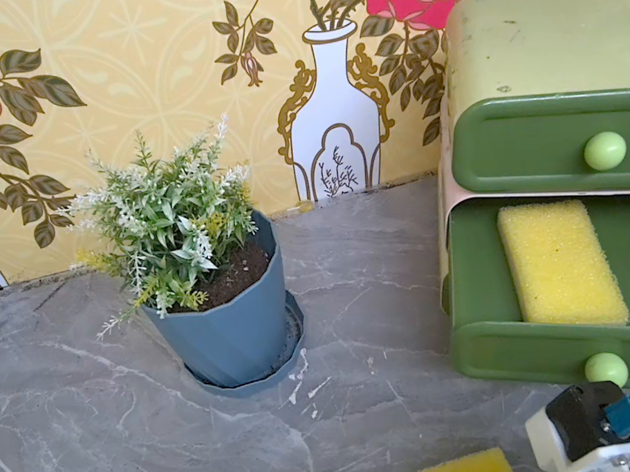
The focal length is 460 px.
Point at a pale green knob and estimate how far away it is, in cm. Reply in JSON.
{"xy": [604, 151], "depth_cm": 28.9}
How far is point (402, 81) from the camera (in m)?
0.60
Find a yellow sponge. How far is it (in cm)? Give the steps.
Location: (563, 275)
Endpoints: (514, 280), (604, 255)
Apparent span = √((604 − 514)² + (280 − 255)²) = 93 px
Actual span ≈ 6.1 cm
Depth = focal length × actual span / apparent span = 460 × 6.1 / 93 = 30.2 cm
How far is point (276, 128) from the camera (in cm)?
60.4
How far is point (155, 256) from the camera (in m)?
0.36
